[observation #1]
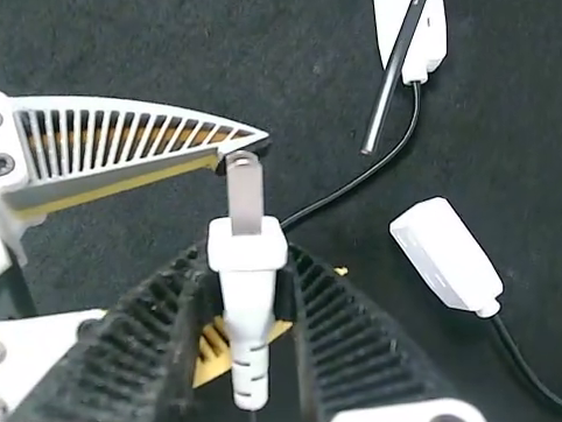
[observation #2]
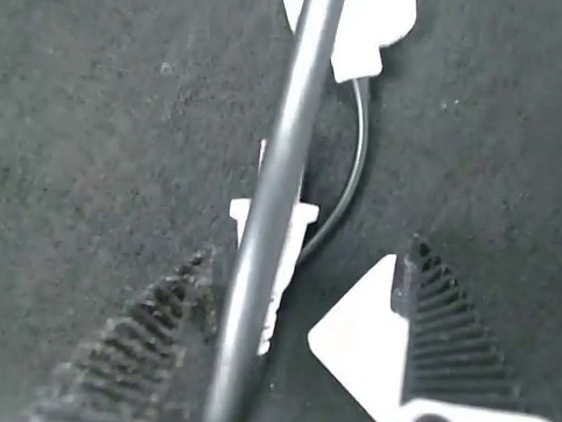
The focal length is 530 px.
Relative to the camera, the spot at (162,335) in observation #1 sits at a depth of 99 millimetres.
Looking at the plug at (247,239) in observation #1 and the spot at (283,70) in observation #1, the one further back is the spot at (283,70) in observation #1.
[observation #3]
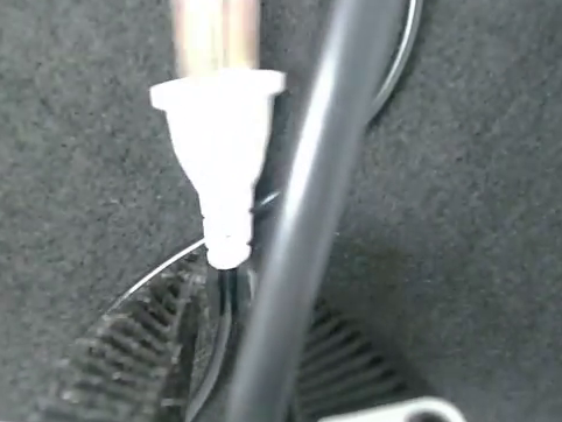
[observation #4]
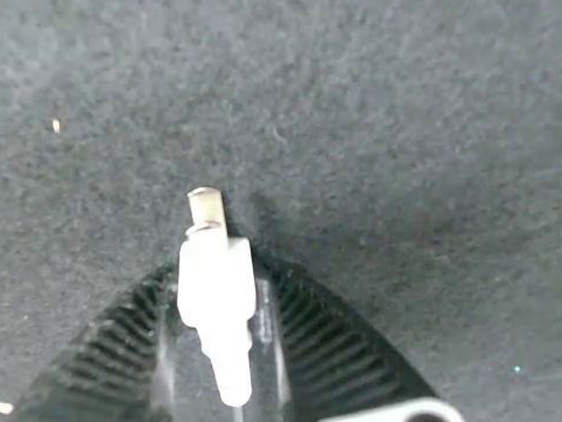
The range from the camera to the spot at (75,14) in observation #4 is 106 millimetres.
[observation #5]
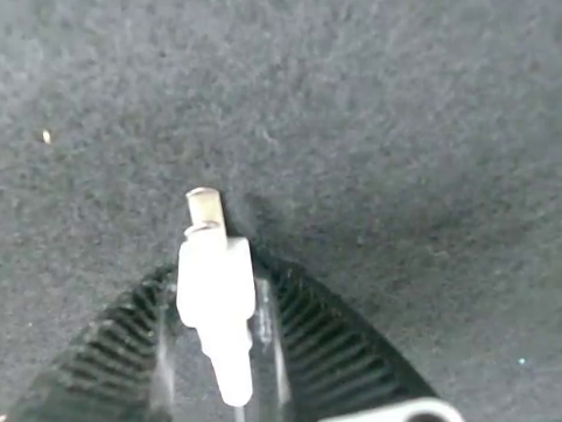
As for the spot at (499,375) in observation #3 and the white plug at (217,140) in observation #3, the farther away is the spot at (499,375) in observation #3.
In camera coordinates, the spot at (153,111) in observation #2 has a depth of 132 millimetres.
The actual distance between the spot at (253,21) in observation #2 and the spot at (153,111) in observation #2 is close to 34 millimetres.
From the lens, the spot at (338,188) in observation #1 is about 255 millimetres away.
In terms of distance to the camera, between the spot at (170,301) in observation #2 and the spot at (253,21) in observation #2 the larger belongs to the spot at (253,21) in observation #2.
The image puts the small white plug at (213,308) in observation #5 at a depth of 114 millimetres.
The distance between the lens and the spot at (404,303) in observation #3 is 125 millimetres.
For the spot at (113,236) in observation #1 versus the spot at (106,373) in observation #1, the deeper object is the spot at (113,236) in observation #1.
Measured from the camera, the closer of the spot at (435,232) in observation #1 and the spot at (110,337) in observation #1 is the spot at (110,337) in observation #1.
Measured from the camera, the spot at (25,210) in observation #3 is 117 millimetres away.
